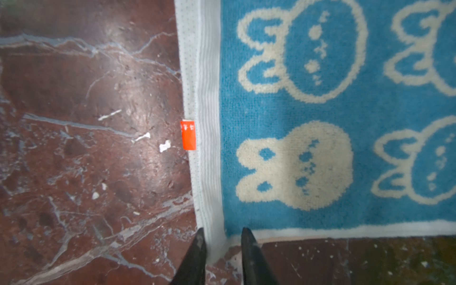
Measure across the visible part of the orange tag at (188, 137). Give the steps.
Real size: about 1.6 cm
Endpoints: (187, 120), (190, 150)
Size in the image = sqrt((190 - 187)^2 + (150 - 120)^2) = 30 px
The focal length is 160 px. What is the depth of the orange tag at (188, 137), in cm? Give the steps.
Depth = focal length * real size / size in the image = 160 * 1.6 / 30 = 8.5 cm
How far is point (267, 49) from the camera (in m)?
0.084
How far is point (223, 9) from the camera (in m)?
0.082
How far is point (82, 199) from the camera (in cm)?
10.4
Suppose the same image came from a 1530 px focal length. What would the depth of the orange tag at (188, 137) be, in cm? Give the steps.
Depth = focal length * real size / size in the image = 1530 * 1.6 / 30 = 81.6 cm
